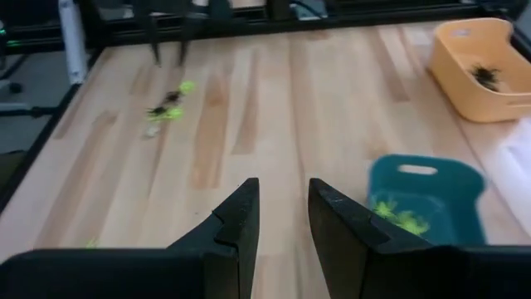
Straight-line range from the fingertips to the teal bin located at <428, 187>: 23.7 centimetres.
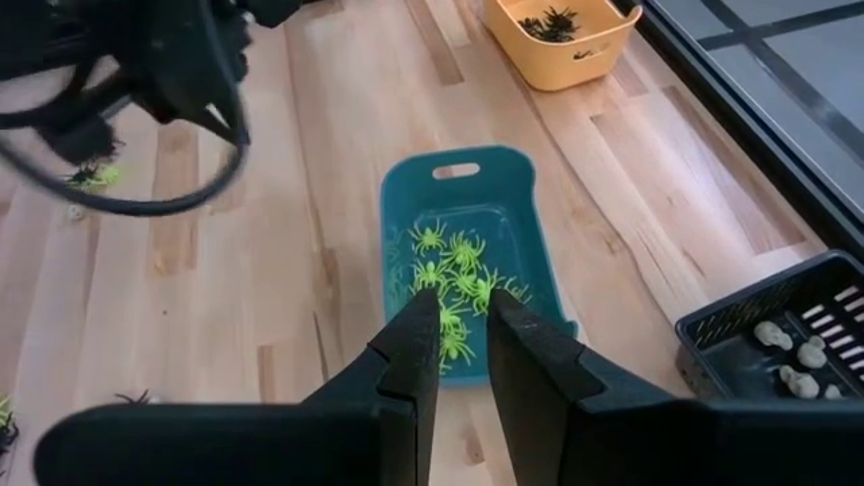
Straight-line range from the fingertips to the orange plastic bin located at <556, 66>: 32.8 centimetres.
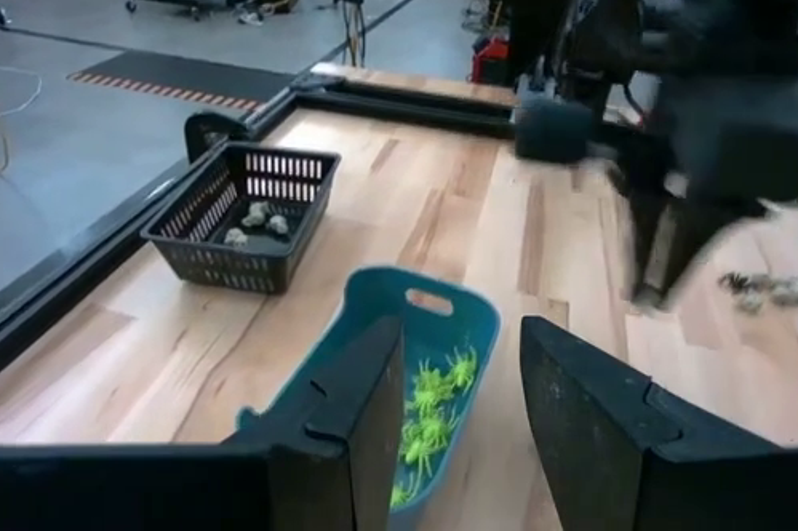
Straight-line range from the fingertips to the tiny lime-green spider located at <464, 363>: 23.4 centimetres.
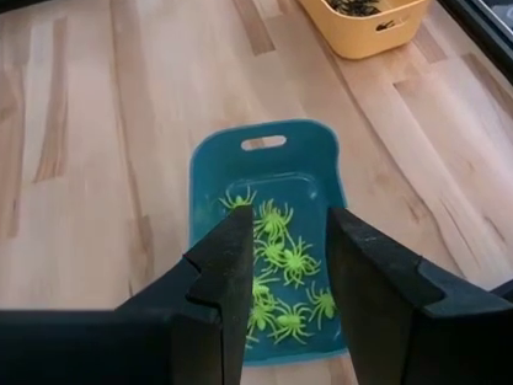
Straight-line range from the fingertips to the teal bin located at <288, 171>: 21.2 centimetres.
